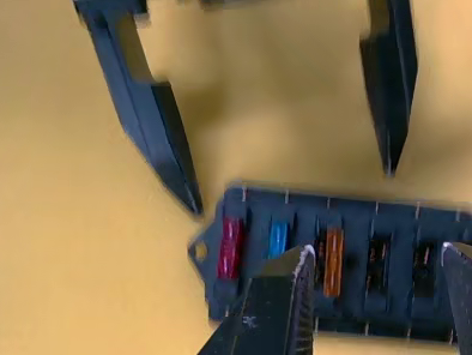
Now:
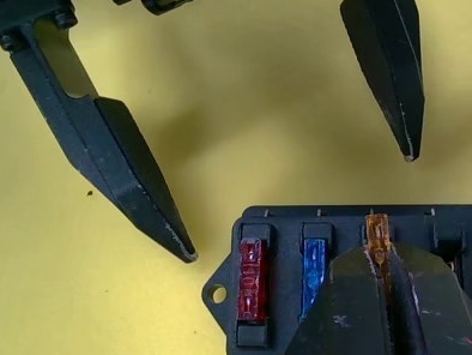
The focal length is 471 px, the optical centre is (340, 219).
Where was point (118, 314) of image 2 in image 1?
[128, 236]
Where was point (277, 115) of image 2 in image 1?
[287, 106]
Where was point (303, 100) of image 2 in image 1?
[311, 98]
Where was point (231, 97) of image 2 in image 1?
[254, 81]
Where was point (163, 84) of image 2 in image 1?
[200, 56]
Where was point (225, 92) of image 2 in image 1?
[250, 76]
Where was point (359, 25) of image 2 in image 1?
[368, 55]
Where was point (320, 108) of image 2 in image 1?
[323, 108]
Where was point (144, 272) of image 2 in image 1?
[155, 208]
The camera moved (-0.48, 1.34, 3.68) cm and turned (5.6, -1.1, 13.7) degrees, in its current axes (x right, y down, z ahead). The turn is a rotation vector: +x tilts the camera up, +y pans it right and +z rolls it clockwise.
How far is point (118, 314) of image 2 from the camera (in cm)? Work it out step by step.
In image 1: (128, 236)
Lens distortion: small
Corrected for the turn = (128, 236) rotated by (-5.6, 1.1, -13.7) degrees = (152, 331)
Shift in x = 152 - 118 = 34 px
Pixels from centre = 152 - 340 = -188 px
Depth = (focal length * move right - pixels from centre * move ahead) / shift = (471 * (-0.48) - (-188) * 3.68) / 34 = (-226.08 - (-691.84)) / 34 = 465.76 / 34 = 13.7 cm
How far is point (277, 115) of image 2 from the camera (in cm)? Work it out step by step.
In image 1: (287, 106)
Lens distortion: small
Corrected for the turn = (287, 106) rotated by (-5.6, 1.1, -13.7) degrees = (278, 168)
Shift in y = 168 - 115 = 53 px
Pixels from centre = 168 - 219 = -51 px
Depth = (focal length * move down - pixels from centre * move ahead) / shift = (471 * 1.34 - (-51) * 3.68) / 53 = (631.14 - (-187.68)) / 53 = 818.82 / 53 = 15.4 cm
